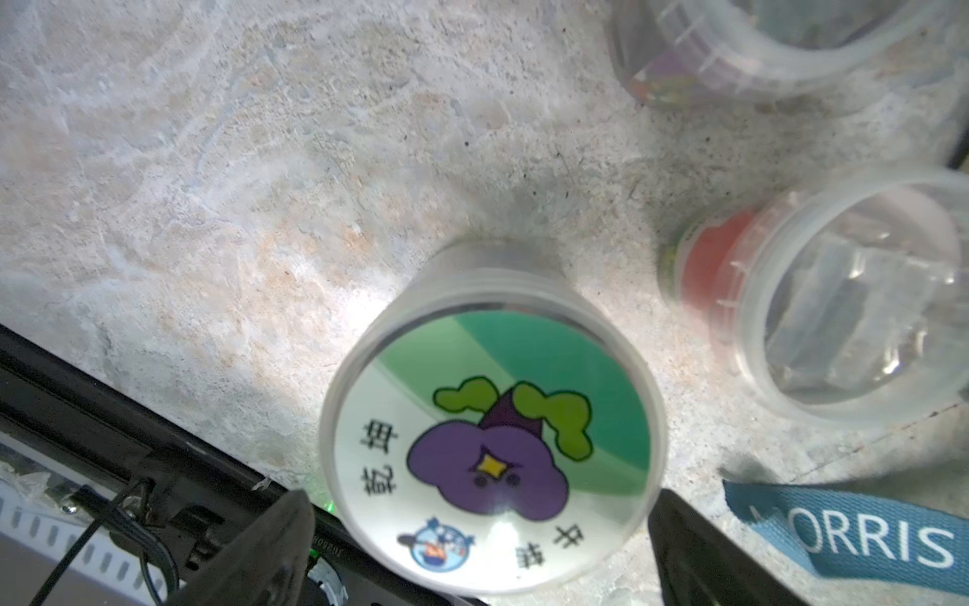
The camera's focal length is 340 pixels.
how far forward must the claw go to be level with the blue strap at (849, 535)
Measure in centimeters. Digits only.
4.3
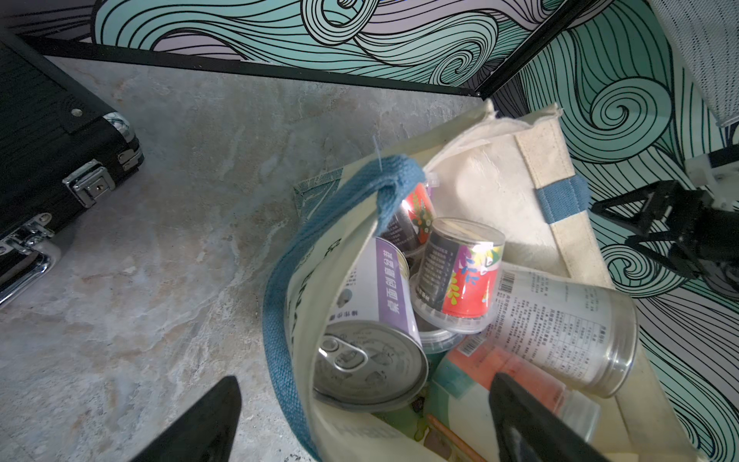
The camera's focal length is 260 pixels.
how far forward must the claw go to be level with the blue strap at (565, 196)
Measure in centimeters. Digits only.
18.0
